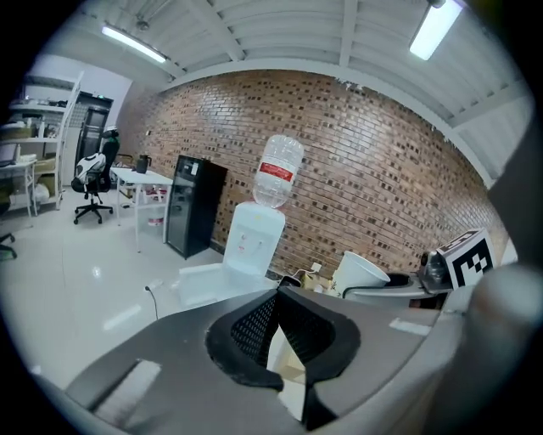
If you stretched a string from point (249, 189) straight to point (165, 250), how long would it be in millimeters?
Close to 1137 millimeters.
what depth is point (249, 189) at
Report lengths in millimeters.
The camera is 1287 millimeters from point (249, 189).
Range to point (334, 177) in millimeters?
The camera is 1053 millimeters from point (334, 177).
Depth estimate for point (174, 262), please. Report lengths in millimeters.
It's roughly 1046 millimeters from the lens.
